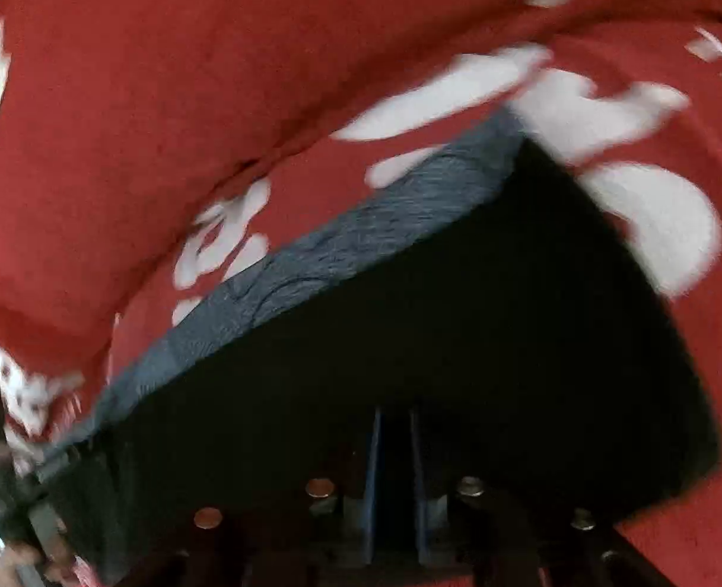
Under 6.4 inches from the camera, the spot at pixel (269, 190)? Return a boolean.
False

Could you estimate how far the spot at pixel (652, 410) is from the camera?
3.0 inches

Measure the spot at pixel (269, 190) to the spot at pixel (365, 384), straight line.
6.2 inches

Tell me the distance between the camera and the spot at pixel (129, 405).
9.6 inches

